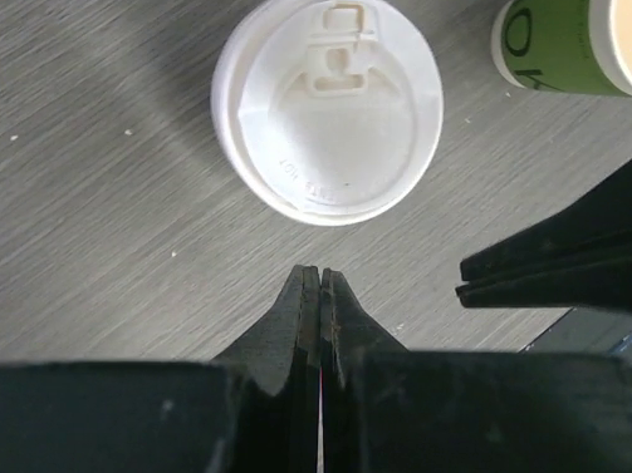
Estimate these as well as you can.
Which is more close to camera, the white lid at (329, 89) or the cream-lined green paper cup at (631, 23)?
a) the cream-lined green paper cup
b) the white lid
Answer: b)
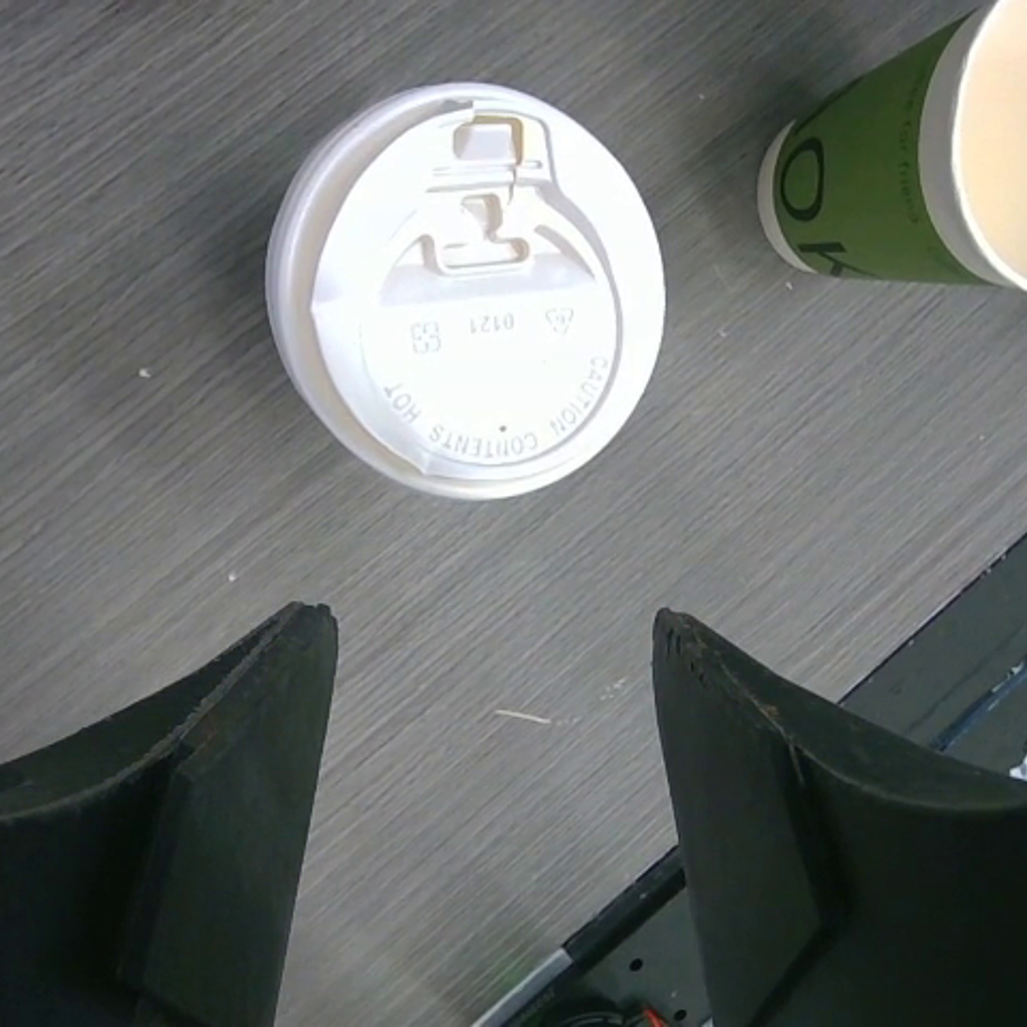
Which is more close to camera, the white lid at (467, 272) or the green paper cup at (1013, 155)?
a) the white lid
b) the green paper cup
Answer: a)
